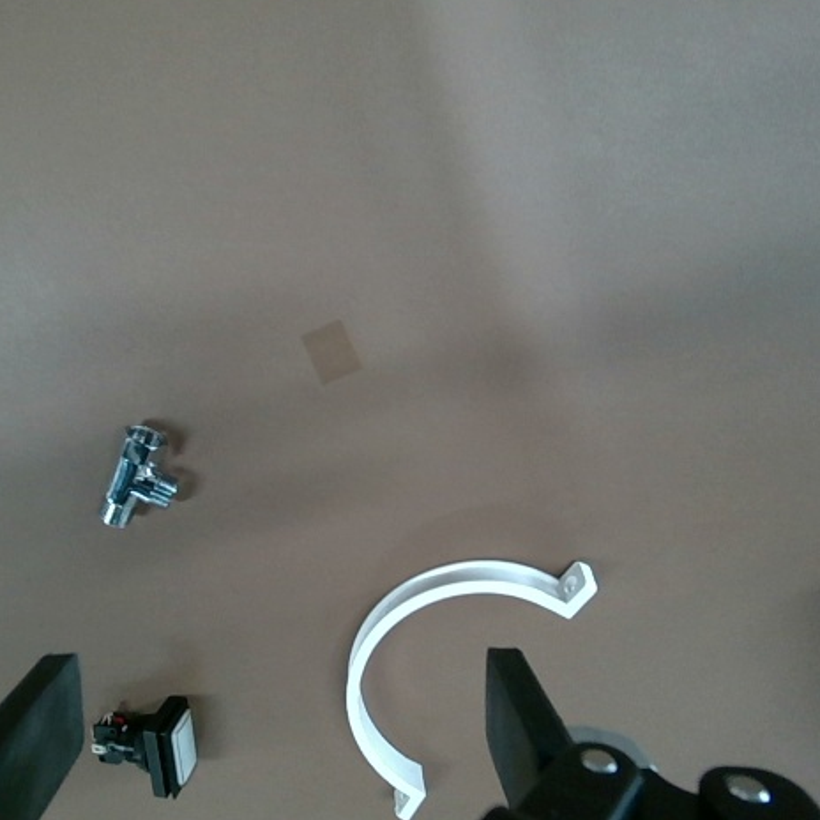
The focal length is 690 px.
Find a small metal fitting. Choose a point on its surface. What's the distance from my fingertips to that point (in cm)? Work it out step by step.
Where the fingertips would meet: at (287, 664), depth ≈ 16.4 cm
Small metal fitting: at (135, 478), depth ≈ 38.7 cm
Ahead = object depth − fingertip depth = 38.7 − 16.4 = 22.3 cm
Right of the fingertips ≈ -10.0 cm
Down from the fingertips ≈ -2.1 cm
Total distance = √(ahead² + right² + down²) = √(22.3² + (-10.0)² + (-2.1)²) = 24.5 cm
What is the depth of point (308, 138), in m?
0.347
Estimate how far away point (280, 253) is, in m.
0.363
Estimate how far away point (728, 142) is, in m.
0.338
